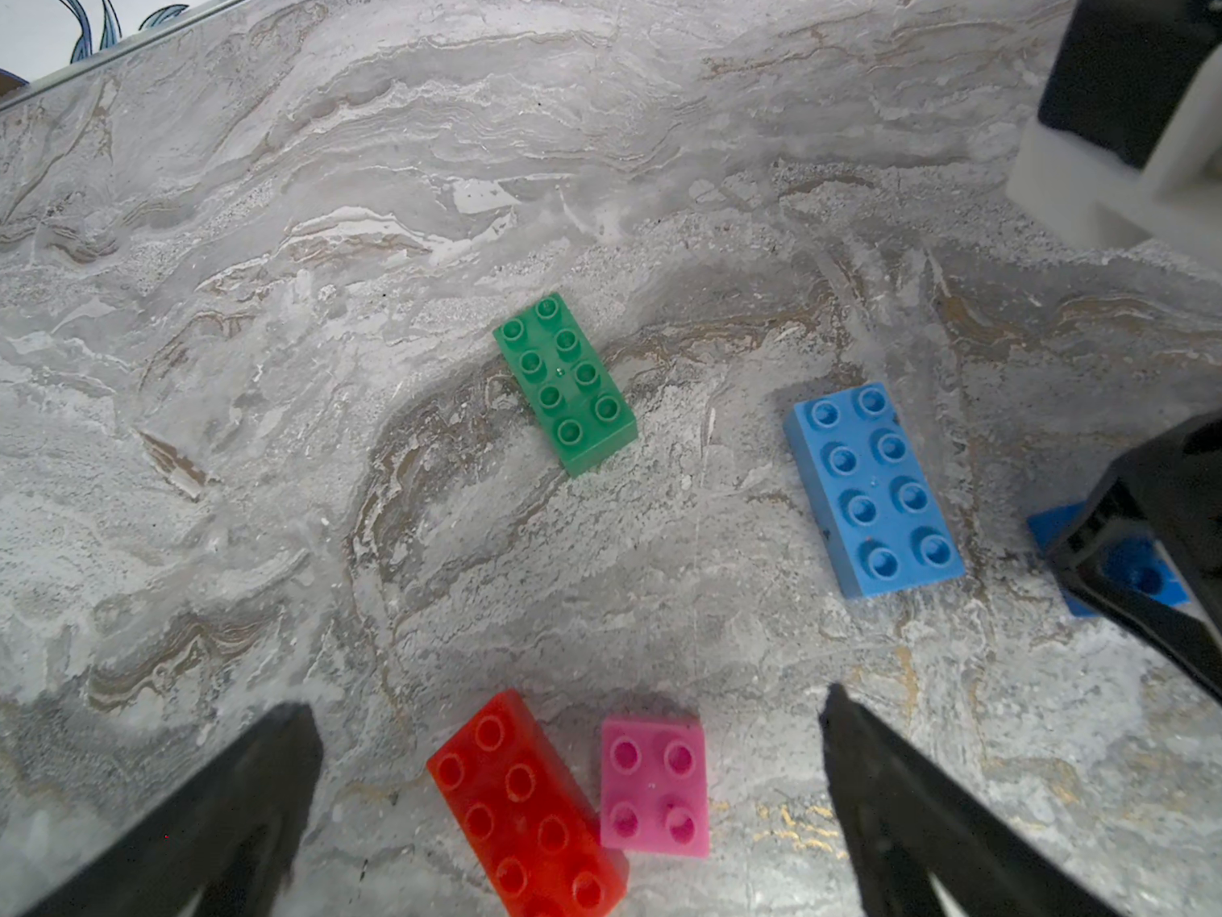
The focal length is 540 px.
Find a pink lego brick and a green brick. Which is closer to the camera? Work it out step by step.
Pink lego brick: at (654, 752), depth ≈ 16.5 cm
Green brick: at (583, 413), depth ≈ 20.6 cm
Depths: 16.5 < 20.6
Answer: pink lego brick
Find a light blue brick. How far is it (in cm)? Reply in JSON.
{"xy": [868, 490], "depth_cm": 18.0}
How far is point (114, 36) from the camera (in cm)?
40.1
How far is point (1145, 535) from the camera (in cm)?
14.5
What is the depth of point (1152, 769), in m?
0.159
